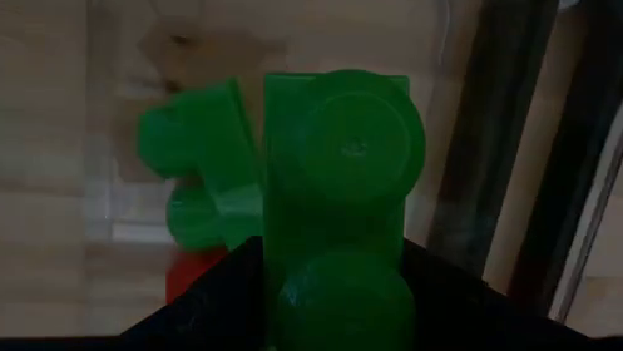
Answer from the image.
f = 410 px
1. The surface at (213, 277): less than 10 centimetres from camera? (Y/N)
Y.
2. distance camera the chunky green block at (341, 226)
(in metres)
~0.080 metres.
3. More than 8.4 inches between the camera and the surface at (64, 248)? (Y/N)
N.
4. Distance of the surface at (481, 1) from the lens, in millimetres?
~176 millimetres.
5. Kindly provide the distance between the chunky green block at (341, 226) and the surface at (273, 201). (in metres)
~0.015 metres.
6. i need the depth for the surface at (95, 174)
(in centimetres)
~16.3 centimetres.
